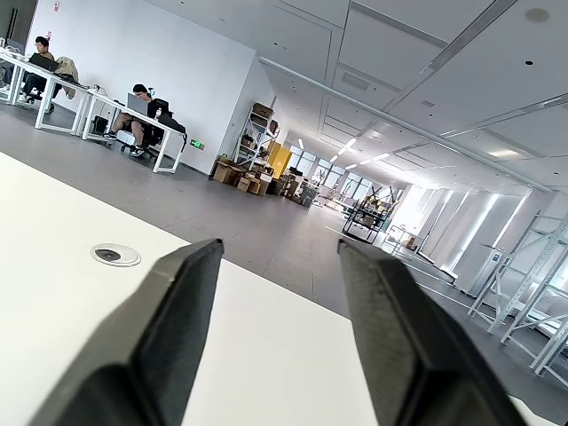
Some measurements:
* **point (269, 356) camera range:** 0.30 m
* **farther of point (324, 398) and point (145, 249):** Point (145, 249)
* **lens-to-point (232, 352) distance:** 0.28 m
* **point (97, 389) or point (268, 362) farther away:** Point (268, 362)
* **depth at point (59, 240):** 0.34 m
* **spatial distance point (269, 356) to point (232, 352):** 0.04 m
